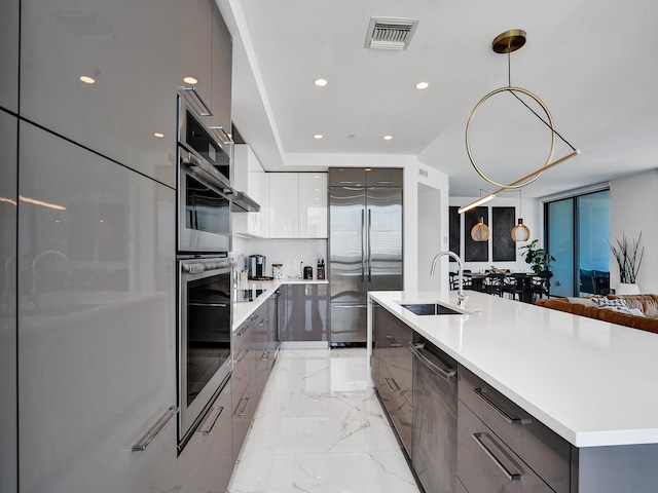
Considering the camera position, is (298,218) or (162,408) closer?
(162,408)

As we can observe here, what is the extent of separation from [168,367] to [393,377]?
1.75 metres

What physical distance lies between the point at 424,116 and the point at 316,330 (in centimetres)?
294

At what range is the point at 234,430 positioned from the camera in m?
1.94

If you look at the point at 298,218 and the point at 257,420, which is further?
the point at 298,218

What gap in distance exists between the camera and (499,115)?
3879 millimetres

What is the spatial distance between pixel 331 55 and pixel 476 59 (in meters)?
0.97

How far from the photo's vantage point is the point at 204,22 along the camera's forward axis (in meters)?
1.46

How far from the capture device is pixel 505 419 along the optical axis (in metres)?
1.05

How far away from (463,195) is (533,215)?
2.02 meters

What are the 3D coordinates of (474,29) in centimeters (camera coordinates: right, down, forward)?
(84, -125, 206)

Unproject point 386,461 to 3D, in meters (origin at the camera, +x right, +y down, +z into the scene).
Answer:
(0.35, 1.32, 2.18)

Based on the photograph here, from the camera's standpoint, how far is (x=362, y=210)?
15.8 ft

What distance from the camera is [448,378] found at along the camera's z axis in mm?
1459

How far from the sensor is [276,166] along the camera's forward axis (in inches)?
189

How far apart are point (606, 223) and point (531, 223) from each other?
186cm

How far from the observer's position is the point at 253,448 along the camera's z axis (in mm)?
2342

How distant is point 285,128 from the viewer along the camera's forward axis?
382cm

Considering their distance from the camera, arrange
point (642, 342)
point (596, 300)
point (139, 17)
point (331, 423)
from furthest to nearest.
point (596, 300)
point (331, 423)
point (642, 342)
point (139, 17)

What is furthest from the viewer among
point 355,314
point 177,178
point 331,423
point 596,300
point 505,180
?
point 505,180

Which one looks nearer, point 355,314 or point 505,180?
point 355,314

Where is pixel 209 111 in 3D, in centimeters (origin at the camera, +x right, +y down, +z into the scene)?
(-50, -57, 150)

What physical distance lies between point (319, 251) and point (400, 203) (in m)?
1.39
